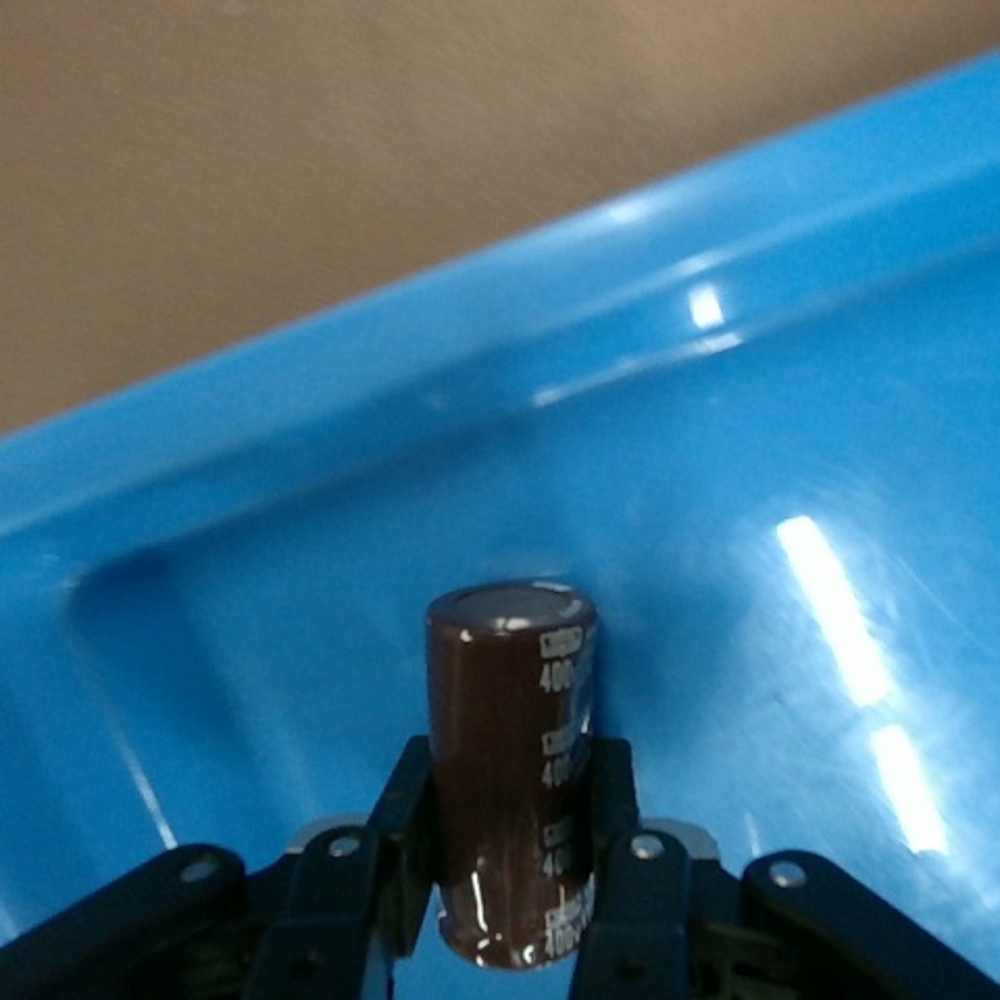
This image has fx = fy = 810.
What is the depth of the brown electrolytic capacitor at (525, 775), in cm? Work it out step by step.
Actual size ≈ 2.4 cm
Edge pixels: (434, 775), (580, 775)
Apparent size = 580 - 434 = 146 px
Distance from the camera = focal length × actual size / apparent size = 810 × 2.4 / 146 = 13.3 cm
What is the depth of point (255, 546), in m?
0.152
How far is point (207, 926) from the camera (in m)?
0.105
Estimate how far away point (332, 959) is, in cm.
8.7
